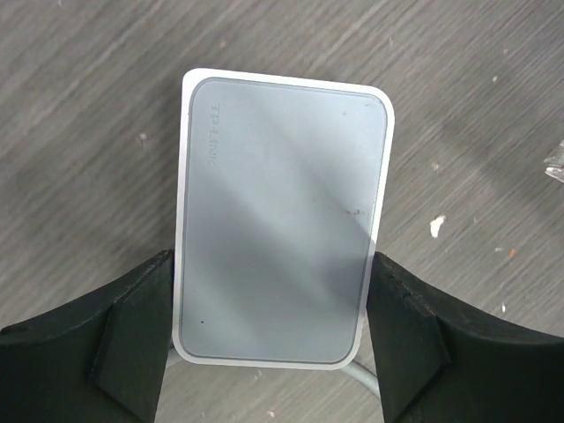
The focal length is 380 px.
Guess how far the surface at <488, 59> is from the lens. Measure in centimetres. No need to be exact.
16 centimetres.
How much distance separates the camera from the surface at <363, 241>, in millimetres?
133 millimetres.
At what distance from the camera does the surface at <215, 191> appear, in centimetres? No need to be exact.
12 centimetres.
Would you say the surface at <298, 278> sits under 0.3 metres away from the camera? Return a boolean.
True
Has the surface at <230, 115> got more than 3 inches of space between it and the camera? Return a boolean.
True
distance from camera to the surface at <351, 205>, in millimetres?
129 millimetres.
